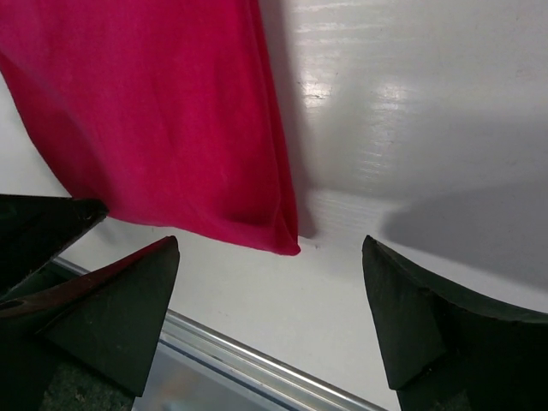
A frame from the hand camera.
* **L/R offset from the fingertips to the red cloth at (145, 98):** 57 mm to the left
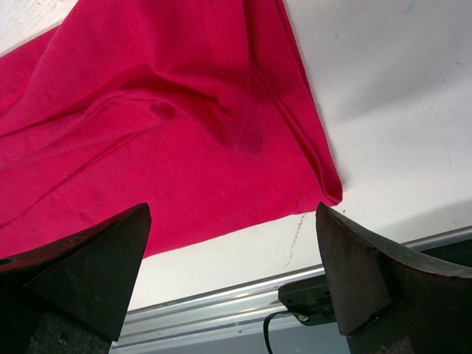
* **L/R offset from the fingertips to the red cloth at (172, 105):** 37 mm to the left
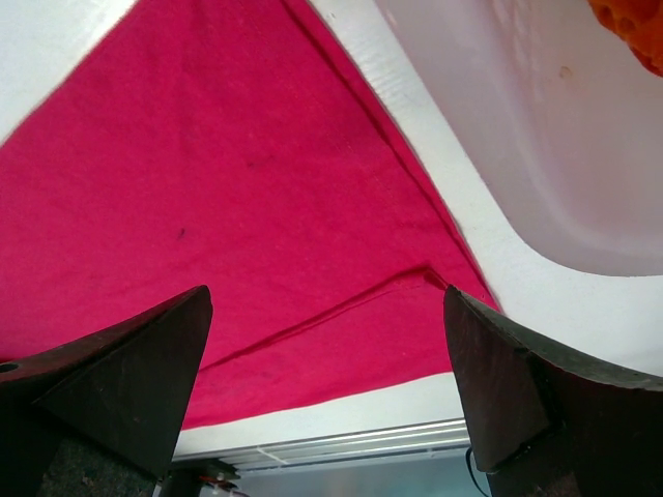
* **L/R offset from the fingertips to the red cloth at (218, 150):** 60 mm to the left
